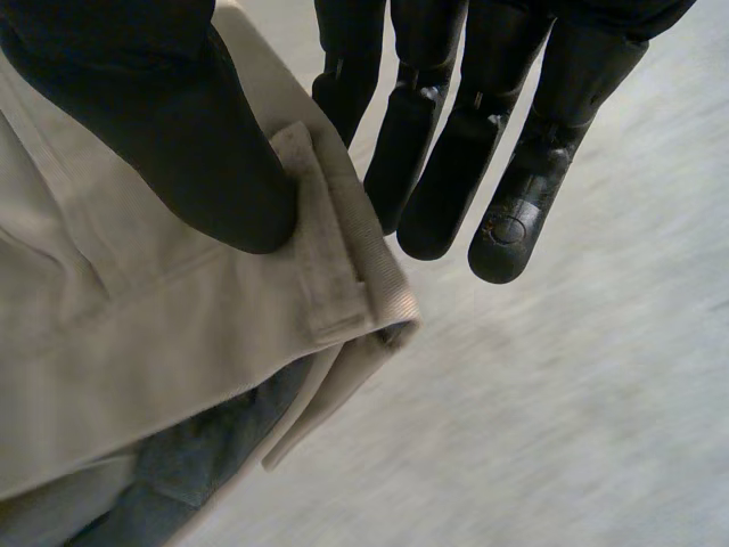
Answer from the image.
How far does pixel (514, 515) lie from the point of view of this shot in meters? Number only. 0.515
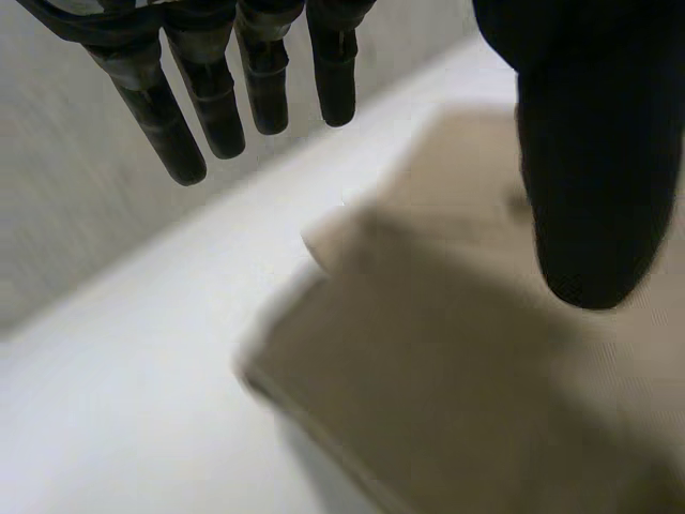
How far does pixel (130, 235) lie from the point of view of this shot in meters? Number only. 0.620
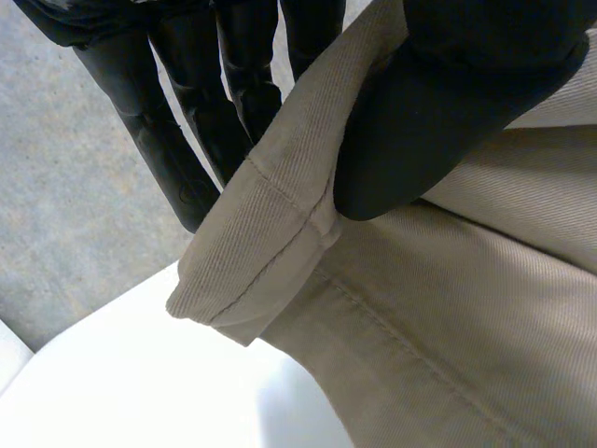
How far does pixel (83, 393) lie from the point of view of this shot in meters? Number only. 0.340
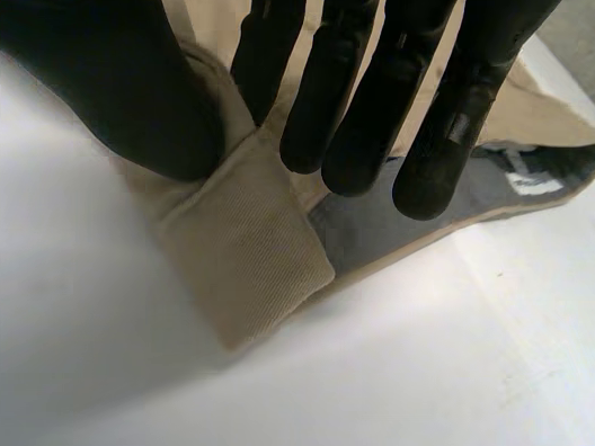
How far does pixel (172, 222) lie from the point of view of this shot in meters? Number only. 0.136
